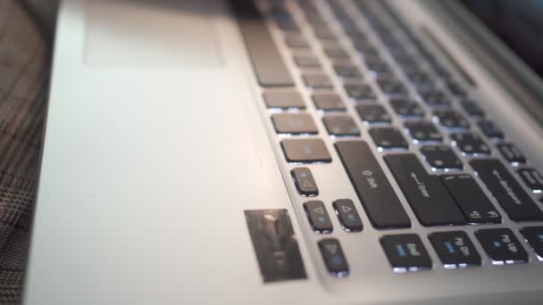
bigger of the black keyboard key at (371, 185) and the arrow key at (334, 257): The black keyboard key
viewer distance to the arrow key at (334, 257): 0.239 metres
